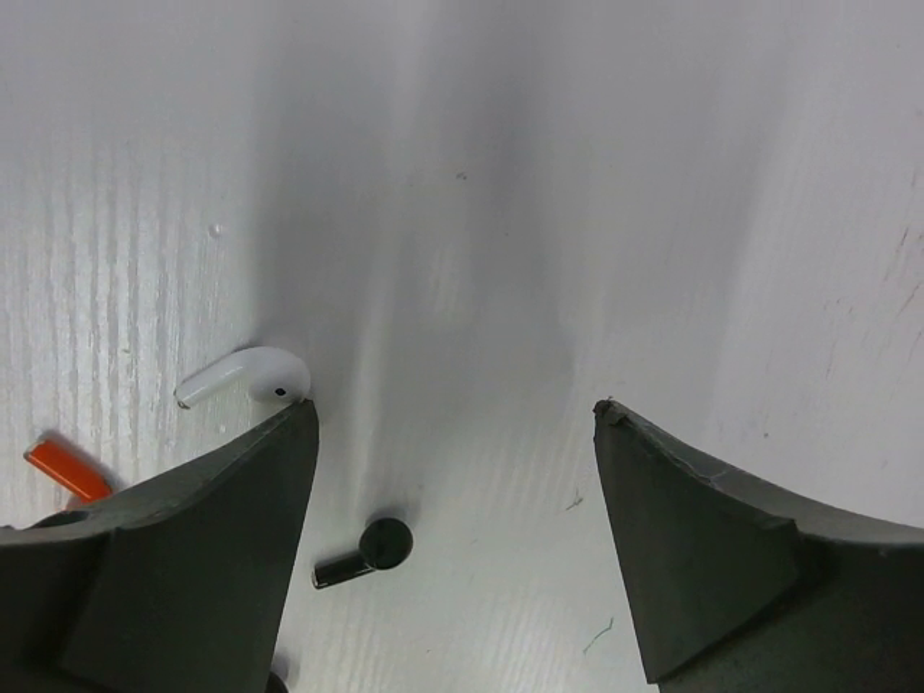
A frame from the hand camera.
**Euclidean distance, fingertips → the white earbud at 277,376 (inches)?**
I'd put it at 1.9 in.

